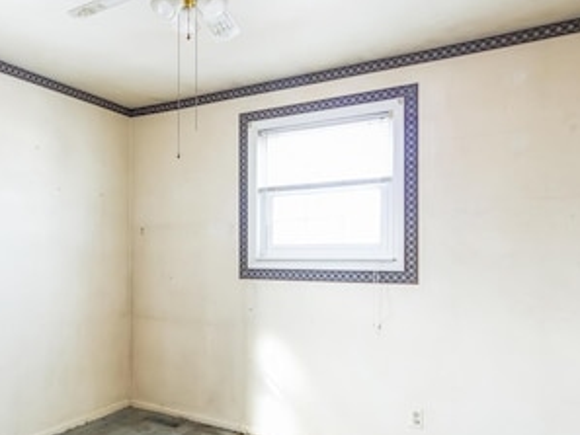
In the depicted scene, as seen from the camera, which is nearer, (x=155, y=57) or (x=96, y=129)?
(x=155, y=57)

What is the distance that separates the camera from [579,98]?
3.35 meters

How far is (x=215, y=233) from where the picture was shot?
4.20 m

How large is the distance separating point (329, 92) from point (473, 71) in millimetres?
873

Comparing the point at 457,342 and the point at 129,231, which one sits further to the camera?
the point at 129,231

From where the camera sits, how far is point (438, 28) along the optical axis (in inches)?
131

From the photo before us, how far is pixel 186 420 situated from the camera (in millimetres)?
4131

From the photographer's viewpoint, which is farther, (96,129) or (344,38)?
(96,129)

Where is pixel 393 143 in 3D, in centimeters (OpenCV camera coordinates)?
(61, -46, 372)

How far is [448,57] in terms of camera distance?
3.61 meters

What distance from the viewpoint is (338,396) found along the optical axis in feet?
12.2

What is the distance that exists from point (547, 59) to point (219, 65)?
74.1 inches

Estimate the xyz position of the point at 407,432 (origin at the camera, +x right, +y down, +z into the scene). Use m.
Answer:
(0.70, 1.37, 3.54)

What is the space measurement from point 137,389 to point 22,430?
1231 mm

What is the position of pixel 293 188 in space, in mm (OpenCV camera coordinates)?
(-13, -200, 3999)

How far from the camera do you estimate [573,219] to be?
3304 millimetres

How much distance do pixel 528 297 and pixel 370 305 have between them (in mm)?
866

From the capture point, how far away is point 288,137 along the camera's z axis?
161 inches

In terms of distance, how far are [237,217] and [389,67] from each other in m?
1.45

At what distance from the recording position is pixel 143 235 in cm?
447

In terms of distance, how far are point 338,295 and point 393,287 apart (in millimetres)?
358
